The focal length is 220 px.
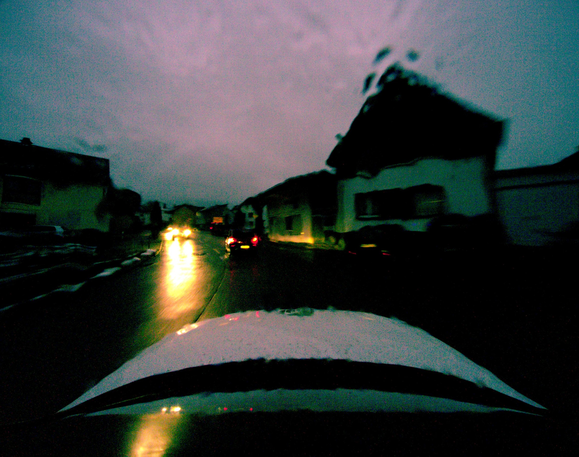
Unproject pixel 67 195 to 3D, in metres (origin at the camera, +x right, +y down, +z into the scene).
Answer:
(-20.39, -2.86, 19.55)

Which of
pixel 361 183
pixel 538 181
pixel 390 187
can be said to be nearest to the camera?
pixel 538 181

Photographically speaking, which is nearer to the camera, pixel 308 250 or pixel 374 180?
pixel 374 180

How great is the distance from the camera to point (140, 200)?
29.7m

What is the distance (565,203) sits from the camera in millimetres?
7633

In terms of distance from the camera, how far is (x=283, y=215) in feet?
65.1

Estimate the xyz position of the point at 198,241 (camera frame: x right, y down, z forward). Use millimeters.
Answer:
(-19445, 2909, 44403)

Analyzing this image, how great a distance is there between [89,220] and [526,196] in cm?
3079

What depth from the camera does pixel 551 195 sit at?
25.8 feet

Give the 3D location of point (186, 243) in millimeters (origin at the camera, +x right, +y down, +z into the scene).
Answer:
(-12632, 1918, 25624)

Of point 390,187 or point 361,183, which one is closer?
point 390,187

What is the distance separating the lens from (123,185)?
112 ft

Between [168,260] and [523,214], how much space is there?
50.1ft

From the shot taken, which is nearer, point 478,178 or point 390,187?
point 478,178

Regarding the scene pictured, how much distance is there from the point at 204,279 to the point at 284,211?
555 inches

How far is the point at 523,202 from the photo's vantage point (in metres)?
8.31

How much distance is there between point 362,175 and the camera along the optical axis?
12536 mm

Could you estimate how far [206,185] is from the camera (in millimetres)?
44268

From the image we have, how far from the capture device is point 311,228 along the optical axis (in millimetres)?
15882

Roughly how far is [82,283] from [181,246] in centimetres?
2060

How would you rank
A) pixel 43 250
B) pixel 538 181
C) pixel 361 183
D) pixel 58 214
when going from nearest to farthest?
1. pixel 43 250
2. pixel 538 181
3. pixel 361 183
4. pixel 58 214

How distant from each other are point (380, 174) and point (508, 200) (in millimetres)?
5271

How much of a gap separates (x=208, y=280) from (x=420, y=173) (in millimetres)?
10466
